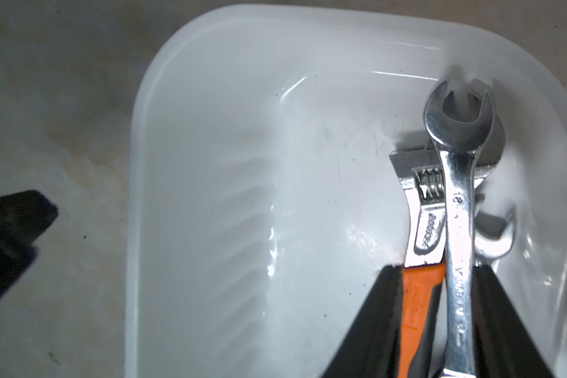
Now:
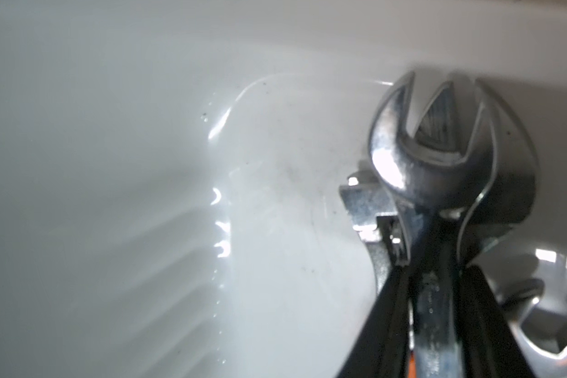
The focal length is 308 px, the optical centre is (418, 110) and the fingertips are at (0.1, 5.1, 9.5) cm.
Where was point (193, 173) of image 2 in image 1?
[262, 133]
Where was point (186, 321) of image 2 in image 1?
[249, 236]
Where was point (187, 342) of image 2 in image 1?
[247, 251]
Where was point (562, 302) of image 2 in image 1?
[501, 208]
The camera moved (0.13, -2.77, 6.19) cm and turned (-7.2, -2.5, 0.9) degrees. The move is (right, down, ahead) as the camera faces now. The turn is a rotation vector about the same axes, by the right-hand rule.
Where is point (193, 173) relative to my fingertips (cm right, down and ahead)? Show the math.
In image 1: (262, 133)
Lens distortion: small
Corrected for the turn = (262, 133) rotated by (7.2, 2.5, -0.9) degrees = (279, 96)
Disparity in x = 279 - 193 = 86 px
Pixels from centre = 279 - 418 = -139 px
Depth = (focal length * move right - pixels from centre * move ahead) / disparity = (308 * 0.13 - (-139) * 6.19) / 86 = (40.04 - (-860.41)) / 86 = 900.45 / 86 = 10.5 cm
Right of the camera ~ -7.7 cm
Down from the camera ~ 2.0 cm
From the fingertips = (right, down, depth) - fingertips = (-7.7, 2.0, 10.5) - (0.1, 5.1, 9.5) = (-7.8, -3.1, 1.0) cm
Between the fingers? no
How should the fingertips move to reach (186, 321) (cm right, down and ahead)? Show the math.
In image 1: (249, 236)
Lens distortion: small
Corrected for the turn = (249, 236) rotated by (7.2, 2.5, -0.9) degrees = (274, 193)
Disparity in y = 193 - 321 = -128 px
Pixels from centre = 193 - 110 = 83 px
Depth = (focal length * move down - pixels from centre * move ahead) / disparity = (308 * (-2.77) - 83 * 6.19) / (-128) = (-853.16 - 513.77) / (-128) = -1366.93 / (-128) = 10.7 cm
Right of the camera ~ -8.1 cm
Down from the camera ~ 6.9 cm
From the fingertips = (right, down, depth) - fingertips = (-8.1, 6.9, 10.7) - (0.1, 5.1, 9.5) = (-8.2, 1.8, 1.2) cm
Between the fingers? no
